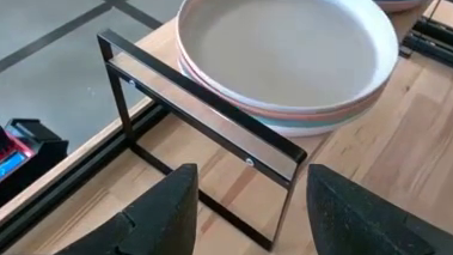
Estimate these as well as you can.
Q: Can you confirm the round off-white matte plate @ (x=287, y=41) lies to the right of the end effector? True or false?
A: true
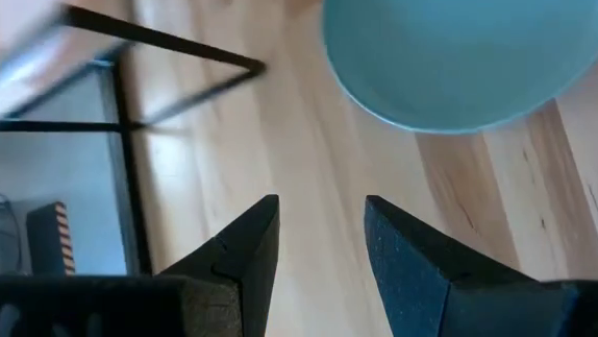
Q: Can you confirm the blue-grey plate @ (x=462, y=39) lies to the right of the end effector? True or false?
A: true
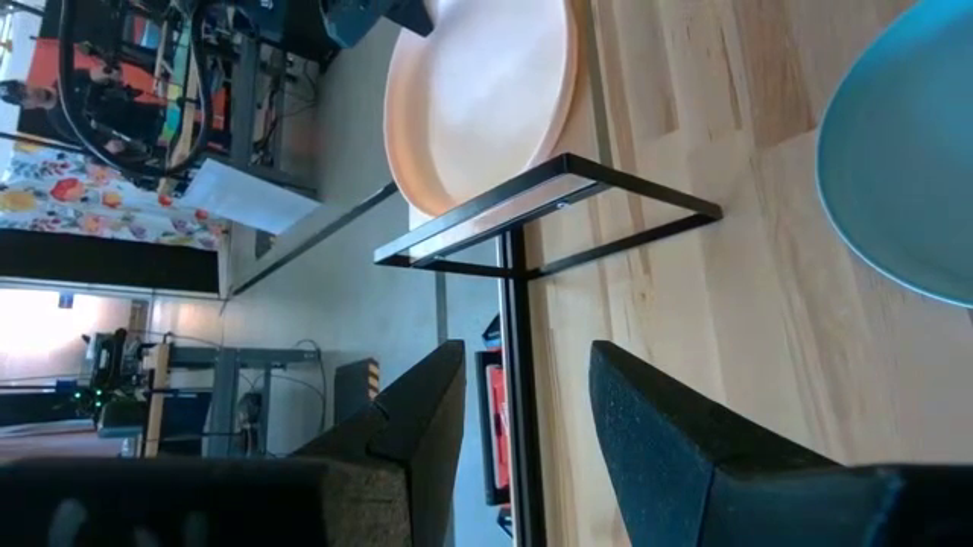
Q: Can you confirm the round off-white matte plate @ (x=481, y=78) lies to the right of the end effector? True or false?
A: false
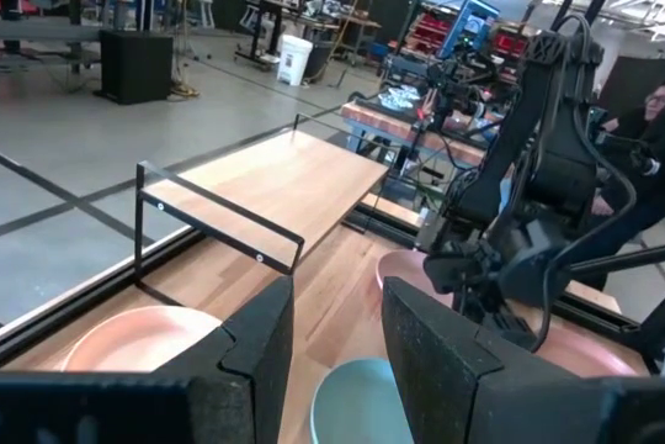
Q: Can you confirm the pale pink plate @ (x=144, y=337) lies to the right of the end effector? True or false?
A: false
